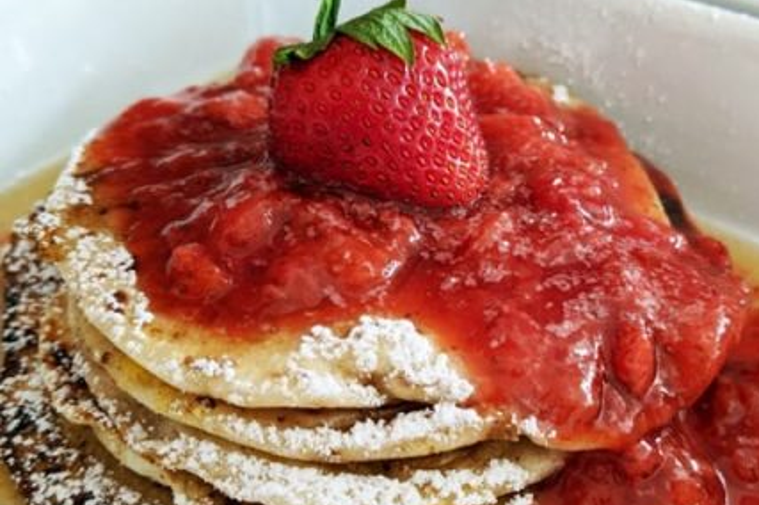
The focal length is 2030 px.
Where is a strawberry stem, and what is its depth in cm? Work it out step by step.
Pixel: (361, 27)
Opposite edges: (317, 15), (443, 31)
Size in pixels = sqrt((443 - 317)^2 + (31 - 15)^2) = 127 px
Real size: about 2.0 cm
Distance = focal length * real size / size in pixels = 2030 * 2.0 / 127 = 32.0 cm
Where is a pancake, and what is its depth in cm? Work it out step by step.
Pixel: (441, 310)
Opposite edges: (41, 224), (740, 315)
Size in pixels = sqrt((740 - 41)^2 + (315 - 224)^2) = 705 px
Real size: about 11.1 cm
Distance = focal length * real size / size in pixels = 2030 * 11.1 / 705 = 32.0 cm
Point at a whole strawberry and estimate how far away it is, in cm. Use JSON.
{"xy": [377, 104], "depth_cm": 32.1}
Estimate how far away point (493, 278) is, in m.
0.316
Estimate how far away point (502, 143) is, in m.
0.346
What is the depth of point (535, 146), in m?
0.344
